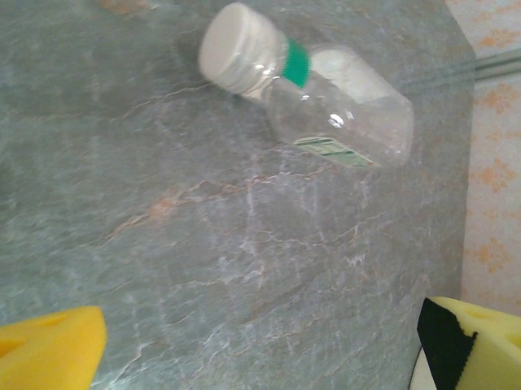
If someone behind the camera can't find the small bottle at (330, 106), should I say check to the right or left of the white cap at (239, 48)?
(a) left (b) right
(b) right
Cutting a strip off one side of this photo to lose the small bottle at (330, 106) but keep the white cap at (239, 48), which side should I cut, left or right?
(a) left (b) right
(b) right
